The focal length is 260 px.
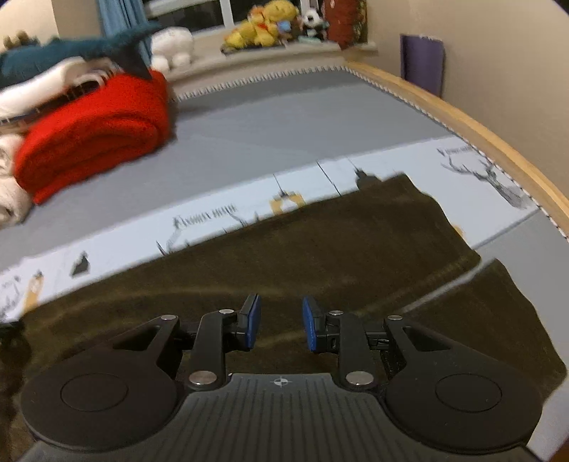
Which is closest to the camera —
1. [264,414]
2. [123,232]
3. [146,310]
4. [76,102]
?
[264,414]

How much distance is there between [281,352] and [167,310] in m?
0.17

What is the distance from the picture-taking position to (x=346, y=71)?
1.09m

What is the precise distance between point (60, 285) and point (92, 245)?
119 mm

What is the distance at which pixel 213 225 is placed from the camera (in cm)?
46.7

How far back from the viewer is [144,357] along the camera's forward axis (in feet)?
0.20

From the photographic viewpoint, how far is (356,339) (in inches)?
3.03

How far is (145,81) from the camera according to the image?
0.71 meters

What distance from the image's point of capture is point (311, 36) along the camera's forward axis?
1106 millimetres

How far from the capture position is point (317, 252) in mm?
390

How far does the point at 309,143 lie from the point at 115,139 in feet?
1.80

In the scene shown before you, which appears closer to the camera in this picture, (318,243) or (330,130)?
(318,243)

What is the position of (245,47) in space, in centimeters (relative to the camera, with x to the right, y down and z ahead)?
(-18.6, -99.9, 112.7)

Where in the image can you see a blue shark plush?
[81,49]

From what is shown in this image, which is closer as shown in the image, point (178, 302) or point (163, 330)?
point (163, 330)

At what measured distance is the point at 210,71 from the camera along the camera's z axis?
3.333 feet

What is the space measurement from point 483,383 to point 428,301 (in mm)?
304

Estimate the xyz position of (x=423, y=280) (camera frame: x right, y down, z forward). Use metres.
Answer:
(0.199, 0.059, 0.333)

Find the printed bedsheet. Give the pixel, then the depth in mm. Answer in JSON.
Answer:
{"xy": [213, 212], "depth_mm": 490}
